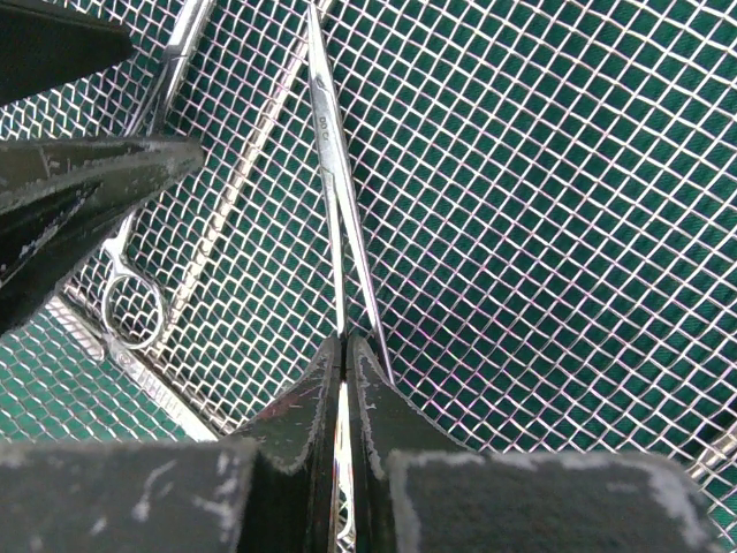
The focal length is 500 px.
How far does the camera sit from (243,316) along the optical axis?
0.168 metres

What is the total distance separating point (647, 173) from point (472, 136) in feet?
0.139

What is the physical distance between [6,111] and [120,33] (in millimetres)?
82

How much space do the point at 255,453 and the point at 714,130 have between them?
0.123 metres

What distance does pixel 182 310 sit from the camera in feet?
0.579

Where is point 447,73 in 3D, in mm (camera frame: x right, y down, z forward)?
(20, -53, 130)

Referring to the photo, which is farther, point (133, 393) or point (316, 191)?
point (133, 393)

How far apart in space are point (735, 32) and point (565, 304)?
0.227 feet

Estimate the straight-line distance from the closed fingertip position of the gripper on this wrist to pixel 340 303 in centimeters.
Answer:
1.4

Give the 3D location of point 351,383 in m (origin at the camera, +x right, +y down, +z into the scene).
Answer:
(-0.004, 0.023, 0.107)

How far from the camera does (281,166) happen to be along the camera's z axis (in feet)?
0.500

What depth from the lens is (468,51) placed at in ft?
0.418

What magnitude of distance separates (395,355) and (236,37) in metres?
0.108

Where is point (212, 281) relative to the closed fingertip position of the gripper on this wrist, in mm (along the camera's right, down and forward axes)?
(-47, -20, 21)

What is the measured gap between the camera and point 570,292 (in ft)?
0.422

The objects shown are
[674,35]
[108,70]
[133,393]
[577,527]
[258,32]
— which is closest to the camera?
[577,527]

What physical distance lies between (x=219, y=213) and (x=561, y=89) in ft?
0.355

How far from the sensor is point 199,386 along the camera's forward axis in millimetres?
178

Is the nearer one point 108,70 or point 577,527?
point 577,527

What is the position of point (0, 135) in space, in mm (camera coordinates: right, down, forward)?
(-149, -57, 197)

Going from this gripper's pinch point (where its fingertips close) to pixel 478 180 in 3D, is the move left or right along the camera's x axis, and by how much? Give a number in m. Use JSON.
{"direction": "right", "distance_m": 0.036}

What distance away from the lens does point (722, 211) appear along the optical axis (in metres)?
0.114

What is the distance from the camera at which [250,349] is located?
0.553 ft

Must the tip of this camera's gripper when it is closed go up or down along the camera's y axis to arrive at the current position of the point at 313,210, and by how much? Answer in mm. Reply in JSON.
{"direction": "up", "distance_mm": 42}

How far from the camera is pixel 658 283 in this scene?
0.121 metres

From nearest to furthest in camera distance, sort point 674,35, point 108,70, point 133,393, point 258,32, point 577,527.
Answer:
point 577,527
point 674,35
point 258,32
point 108,70
point 133,393

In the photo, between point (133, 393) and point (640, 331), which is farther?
point (133, 393)
